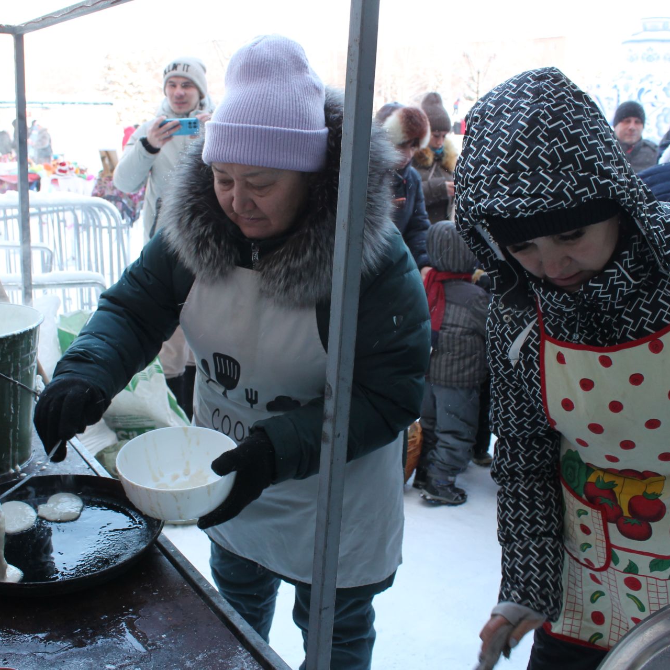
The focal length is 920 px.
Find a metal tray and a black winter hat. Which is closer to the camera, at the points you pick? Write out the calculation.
Metal tray: at (60, 540), depth ≈ 149.7 cm
Black winter hat: at (550, 221), depth ≈ 126.2 cm
Comparison: 126.2 < 149.7
Answer: black winter hat
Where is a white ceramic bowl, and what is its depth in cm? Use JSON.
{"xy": [174, 472], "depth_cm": 157.7}
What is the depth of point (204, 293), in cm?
168.3
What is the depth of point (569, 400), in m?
1.461
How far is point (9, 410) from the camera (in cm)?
175.2
